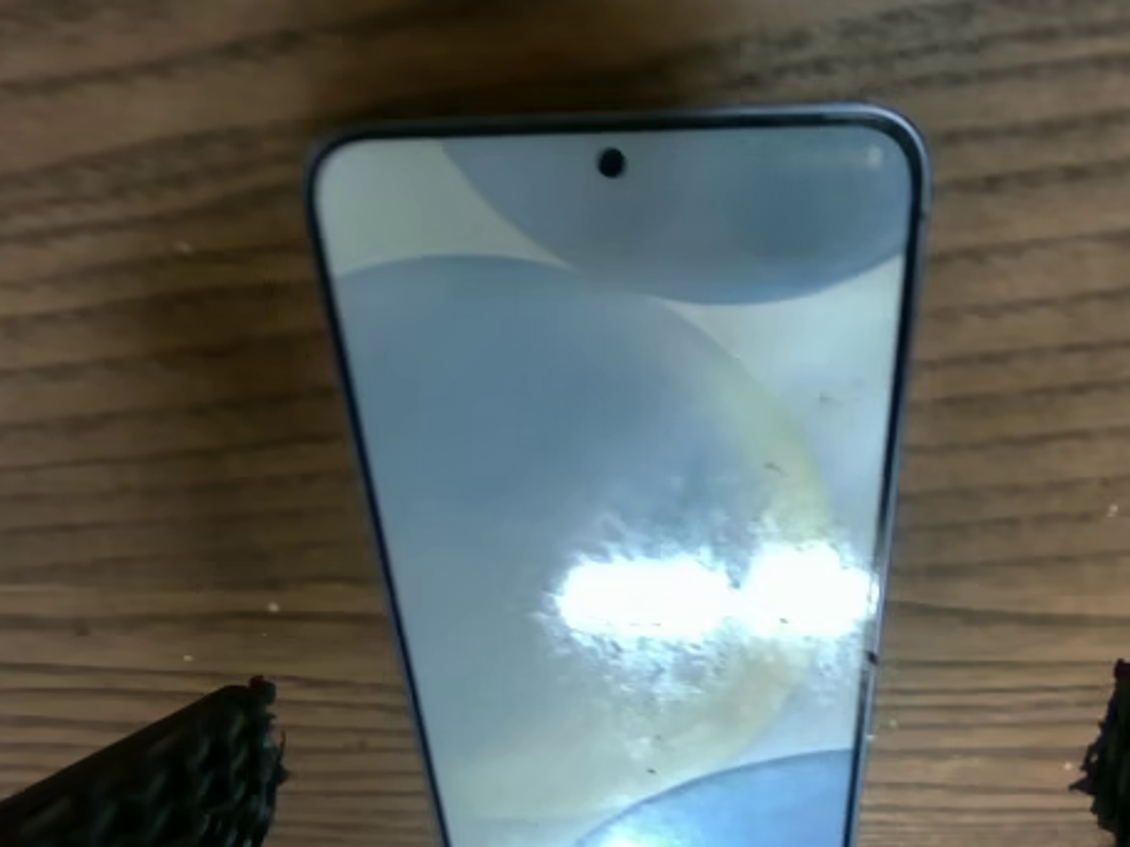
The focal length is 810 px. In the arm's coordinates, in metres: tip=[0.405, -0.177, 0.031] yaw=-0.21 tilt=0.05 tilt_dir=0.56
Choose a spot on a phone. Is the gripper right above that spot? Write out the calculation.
Phone: pixel (619, 284)
Spot straight below the gripper: (650, 593)
Error right in the image ≈ -0.005 m
Error up in the image ≈ 0.047 m
Image right, in the arm's axes = (cos(yaw), sin(yaw)) = (cos(-0.21), sin(-0.21)) = (0.978, -0.208)
Image up, in the arm's axes = (-sin(yaw), cos(yaw)) = (0.208, 0.978)
Move = error right × image right + error up × image up = -0.005 × (0.978, -0.208) + 0.047 × (0.208, 0.978) = (0.005, 0.047) m
Goal = tip + move = (0.405, -0.177) + (0.005, 0.047) = (0.410, -0.130) m
Length of the move = √(0.005² + 0.047²) = 0.047 m
Lined up (within 0.02 m)? 0.047 ≥ 0.02, so no
